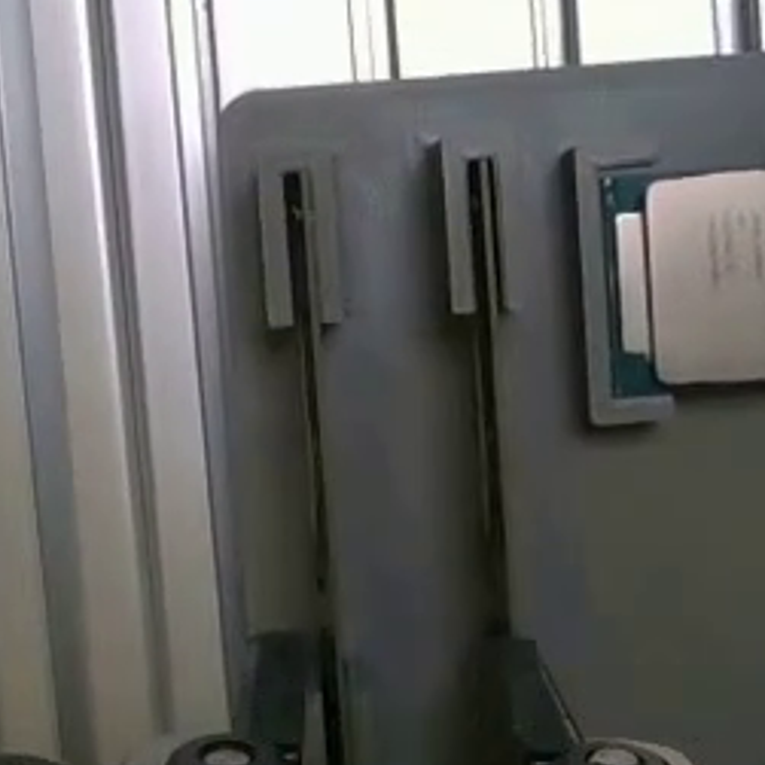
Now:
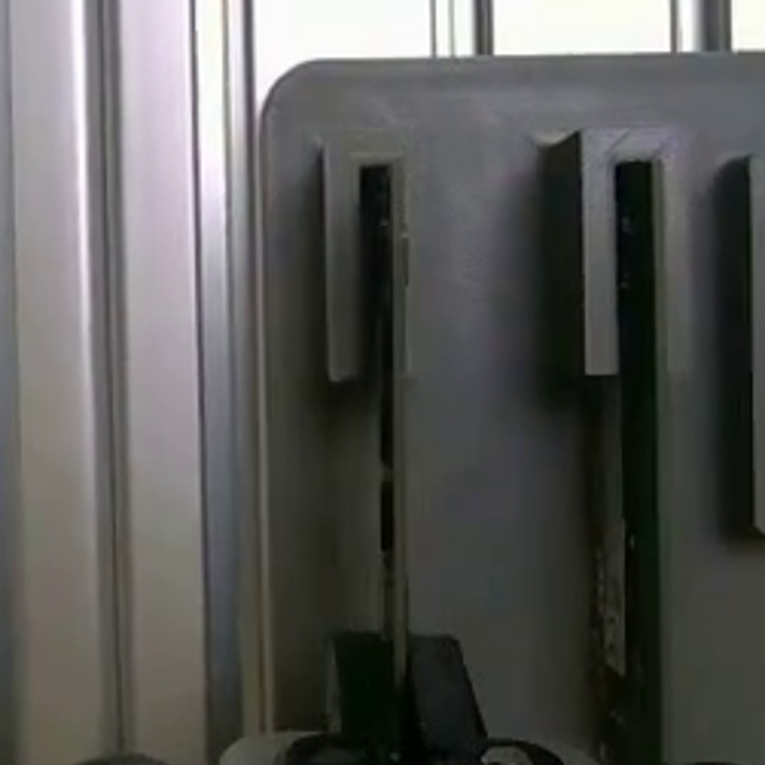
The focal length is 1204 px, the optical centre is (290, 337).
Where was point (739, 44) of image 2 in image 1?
[584, 55]
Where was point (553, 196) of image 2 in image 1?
[431, 183]
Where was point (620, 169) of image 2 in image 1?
[470, 163]
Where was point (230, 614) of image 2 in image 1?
[222, 503]
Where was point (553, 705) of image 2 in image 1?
[459, 557]
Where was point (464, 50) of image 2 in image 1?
[379, 71]
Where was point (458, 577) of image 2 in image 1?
[385, 467]
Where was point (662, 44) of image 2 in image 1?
[521, 62]
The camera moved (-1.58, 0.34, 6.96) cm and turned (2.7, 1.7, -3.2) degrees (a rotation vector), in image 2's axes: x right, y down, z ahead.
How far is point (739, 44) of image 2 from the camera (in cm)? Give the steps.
Match in image 1: (584, 55)
Lens distortion: small
Corrected for the turn = (584, 55) rotated by (-2.7, -1.7, 3.2) degrees = (557, 131)
Disparity in x = 557 - 739 = -182 px
Pixels from centre = 557 - 290 = 267 px
Depth = (focal length * move right - pixels from centre * move ahead) / disparity = (1204 * (-1.58) - 267 * 6.96) / (-182) = (-1902.32 - 1858.32) / (-182) = -3760.64 / (-182) = 20.7 cm
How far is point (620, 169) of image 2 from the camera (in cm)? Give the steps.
Match in image 1: (470, 163)
Lens distortion: small
Corrected for the turn = (470, 163) rotated by (-2.7, -1.7, 3.2) degrees = (441, 230)
Disparity in x = 441 - 620 = -179 px
Pixels from centre = 441 - 290 = 151 px
Depth = (focal length * move right - pixels from centre * move ahead) / disparity = (1204 * (-1.58) - 151 * 6.96) / (-179) = (-1902.32 - 1050.96) / (-179) = -2953.28 / (-179) = 16.5 cm
